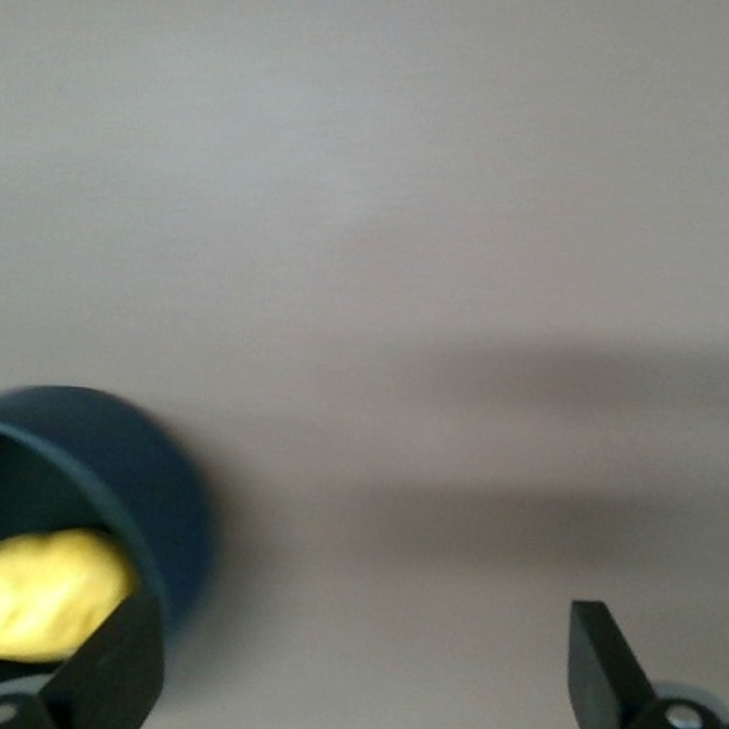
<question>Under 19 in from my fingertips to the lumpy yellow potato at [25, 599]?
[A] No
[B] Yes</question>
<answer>[B] Yes</answer>
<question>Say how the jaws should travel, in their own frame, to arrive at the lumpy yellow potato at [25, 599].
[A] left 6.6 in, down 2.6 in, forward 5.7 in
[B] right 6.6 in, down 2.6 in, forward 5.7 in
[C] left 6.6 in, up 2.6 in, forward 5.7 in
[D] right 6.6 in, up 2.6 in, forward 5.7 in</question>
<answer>[A] left 6.6 in, down 2.6 in, forward 5.7 in</answer>
